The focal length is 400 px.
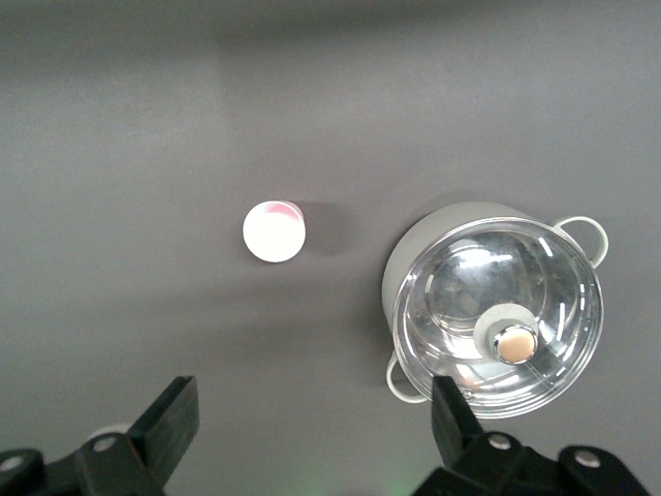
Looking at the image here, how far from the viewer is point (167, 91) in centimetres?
53.9

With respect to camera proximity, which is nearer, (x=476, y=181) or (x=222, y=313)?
(x=476, y=181)

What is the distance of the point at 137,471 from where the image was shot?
89mm

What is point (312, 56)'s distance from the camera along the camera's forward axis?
52.4 cm

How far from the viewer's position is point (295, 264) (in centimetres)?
58.9

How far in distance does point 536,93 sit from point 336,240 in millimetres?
333

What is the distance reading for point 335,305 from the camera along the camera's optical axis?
23.72 inches

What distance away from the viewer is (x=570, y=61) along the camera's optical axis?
1.694 feet

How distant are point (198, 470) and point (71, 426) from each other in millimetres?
224

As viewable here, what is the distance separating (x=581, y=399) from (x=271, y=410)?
496mm

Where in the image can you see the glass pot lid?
[496, 315]

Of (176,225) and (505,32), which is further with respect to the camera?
(176,225)

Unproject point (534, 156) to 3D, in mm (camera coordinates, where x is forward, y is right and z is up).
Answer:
(545, 276, 128)

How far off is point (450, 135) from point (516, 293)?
23.3 cm

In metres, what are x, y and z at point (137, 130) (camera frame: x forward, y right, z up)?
(0.552, -0.271, 0.165)

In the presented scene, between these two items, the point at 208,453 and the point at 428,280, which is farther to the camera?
the point at 208,453

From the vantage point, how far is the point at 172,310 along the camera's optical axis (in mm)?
611

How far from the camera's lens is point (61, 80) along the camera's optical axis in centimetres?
53.9
